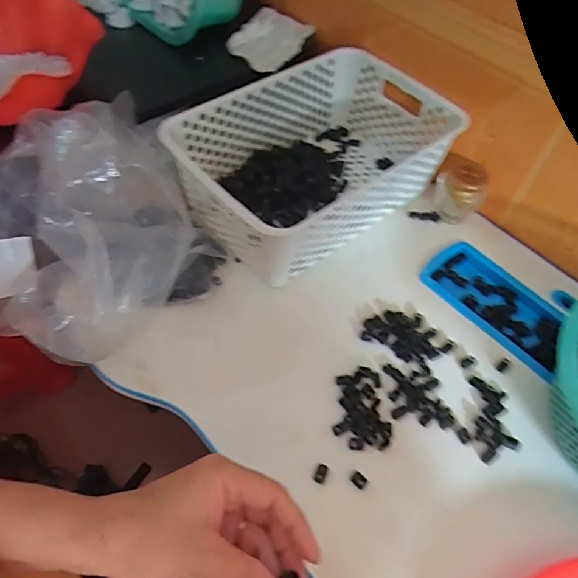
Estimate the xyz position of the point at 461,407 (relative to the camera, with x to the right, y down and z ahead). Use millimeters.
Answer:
(168, 116, 442)

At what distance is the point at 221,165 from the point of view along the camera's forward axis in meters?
0.592

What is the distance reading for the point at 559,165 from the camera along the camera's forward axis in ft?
1.690

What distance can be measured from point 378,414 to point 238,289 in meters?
0.207

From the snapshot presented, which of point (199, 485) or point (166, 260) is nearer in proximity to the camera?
point (199, 485)

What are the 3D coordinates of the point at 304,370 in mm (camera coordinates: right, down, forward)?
(16, 83, 461)

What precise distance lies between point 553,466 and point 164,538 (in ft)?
1.144

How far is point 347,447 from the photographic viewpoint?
41.3cm

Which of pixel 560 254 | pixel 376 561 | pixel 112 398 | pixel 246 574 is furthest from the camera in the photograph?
pixel 112 398

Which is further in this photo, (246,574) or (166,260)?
(166,260)

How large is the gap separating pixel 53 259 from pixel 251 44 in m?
0.424

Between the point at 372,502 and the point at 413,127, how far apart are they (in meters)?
0.482

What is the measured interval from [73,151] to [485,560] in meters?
0.482

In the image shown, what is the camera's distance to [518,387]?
461 millimetres

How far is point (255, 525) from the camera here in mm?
291

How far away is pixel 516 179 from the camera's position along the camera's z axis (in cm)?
56.2

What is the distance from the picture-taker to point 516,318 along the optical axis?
53.3cm

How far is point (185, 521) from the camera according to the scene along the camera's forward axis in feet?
0.856

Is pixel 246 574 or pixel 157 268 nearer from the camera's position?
pixel 246 574

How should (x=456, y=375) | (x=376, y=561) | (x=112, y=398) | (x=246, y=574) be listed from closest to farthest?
1. (x=246, y=574)
2. (x=376, y=561)
3. (x=456, y=375)
4. (x=112, y=398)

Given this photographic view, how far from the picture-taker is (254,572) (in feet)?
0.839

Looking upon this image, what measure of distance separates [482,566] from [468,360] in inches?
7.33

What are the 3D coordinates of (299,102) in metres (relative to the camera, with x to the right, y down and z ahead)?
(0.014, -0.260, 0.632)
